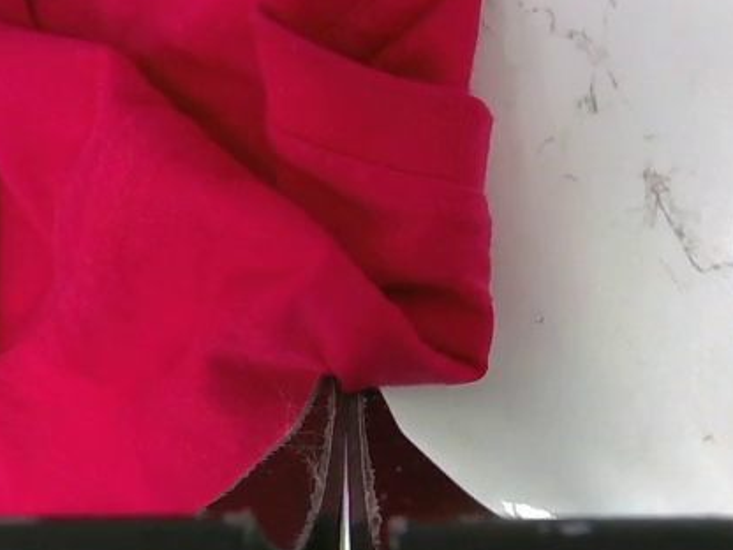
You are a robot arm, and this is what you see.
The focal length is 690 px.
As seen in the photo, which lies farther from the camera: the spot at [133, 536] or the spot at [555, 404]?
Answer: the spot at [555, 404]
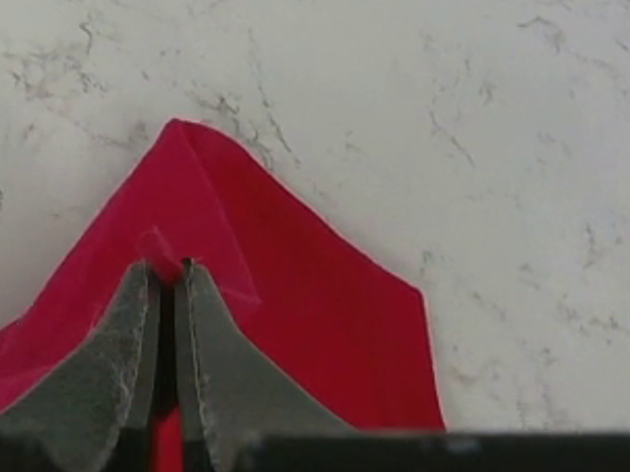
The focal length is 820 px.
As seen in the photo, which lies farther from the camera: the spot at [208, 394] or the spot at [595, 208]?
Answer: the spot at [595, 208]
